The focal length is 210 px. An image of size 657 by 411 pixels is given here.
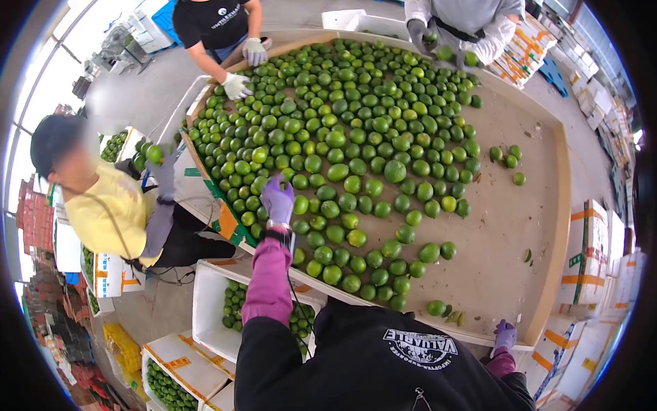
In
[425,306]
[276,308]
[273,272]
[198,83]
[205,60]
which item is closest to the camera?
[276,308]

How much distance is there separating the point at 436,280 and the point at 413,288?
0.264ft

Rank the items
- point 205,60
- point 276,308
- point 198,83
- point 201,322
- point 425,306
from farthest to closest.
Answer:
point 198,83 > point 201,322 > point 205,60 > point 425,306 > point 276,308

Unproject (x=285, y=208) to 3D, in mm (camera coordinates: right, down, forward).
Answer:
(-103, 8, 498)

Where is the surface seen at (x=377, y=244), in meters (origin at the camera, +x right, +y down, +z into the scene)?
(0.149, 0.120, 0.631)

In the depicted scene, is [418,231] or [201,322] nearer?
[418,231]

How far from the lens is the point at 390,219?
2.037ft

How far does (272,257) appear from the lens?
0.43 metres

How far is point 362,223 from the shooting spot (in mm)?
637

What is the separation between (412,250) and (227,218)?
596 millimetres

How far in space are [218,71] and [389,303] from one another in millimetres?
1109

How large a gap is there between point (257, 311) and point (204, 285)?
643 mm

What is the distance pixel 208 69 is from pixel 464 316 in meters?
1.39

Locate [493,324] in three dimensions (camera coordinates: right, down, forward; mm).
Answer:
(570, 417, 477)

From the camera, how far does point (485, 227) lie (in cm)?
57.2

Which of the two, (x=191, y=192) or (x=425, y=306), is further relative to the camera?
(x=191, y=192)

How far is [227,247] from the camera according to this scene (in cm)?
162.1

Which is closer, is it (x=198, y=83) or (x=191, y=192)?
(x=191, y=192)

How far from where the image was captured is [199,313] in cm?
76.9

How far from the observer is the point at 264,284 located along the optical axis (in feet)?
1.28

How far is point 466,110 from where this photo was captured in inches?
25.49

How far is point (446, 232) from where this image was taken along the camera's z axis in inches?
23.29

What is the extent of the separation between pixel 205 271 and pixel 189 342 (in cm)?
71.1
